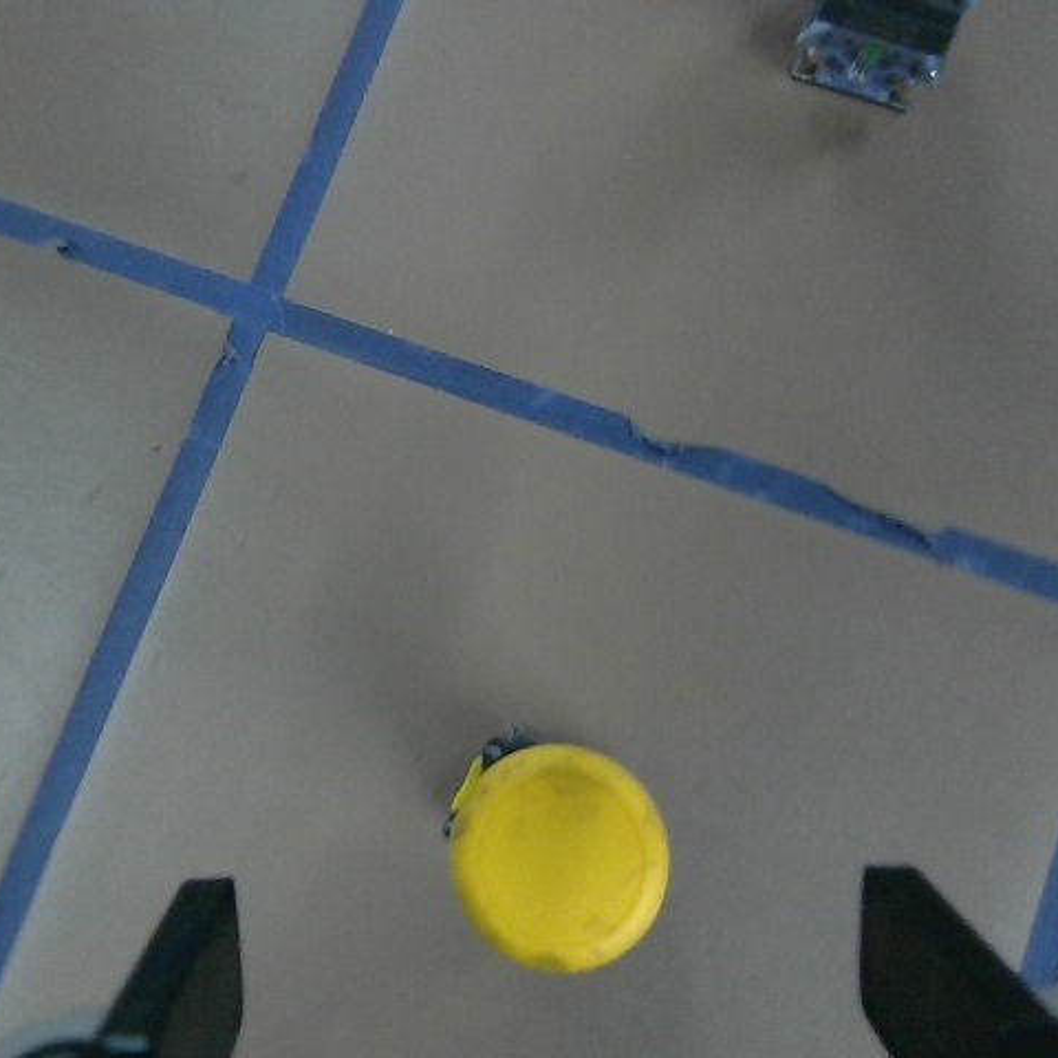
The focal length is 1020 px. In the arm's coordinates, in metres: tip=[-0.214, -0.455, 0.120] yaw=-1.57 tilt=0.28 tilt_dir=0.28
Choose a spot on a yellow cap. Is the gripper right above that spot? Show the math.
Yellow cap: pixel (558, 832)
Going straight down, the gripper lands at: (547, 858)
Gap right in the image ≈ 0.002 m
Gap up in the image ≈ 0.005 m
Image right, in the arm's axes = (cos(yaw), sin(yaw)) = (cos(-1.57), sin(-1.57)) = (0.001, -1.000)
Image up, in the arm's axes = (-sin(yaw), cos(yaw)) = (1.000, 0.001)
Move = gap right * image right + gap up * image up = 0.002 * (0.001, -1.000) + 0.005 * (1.000, 0.001) = (0.005, -0.002) m
Goal = tip + move = (-0.214, -0.455) + (0.005, -0.002) = (-0.209, -0.457) m
Length of the move = sqrt(0.005^2 + (-0.002)^2) = 0.005 m
Lined up (within 0.02 m)? 0.005 < 0.02, so yes
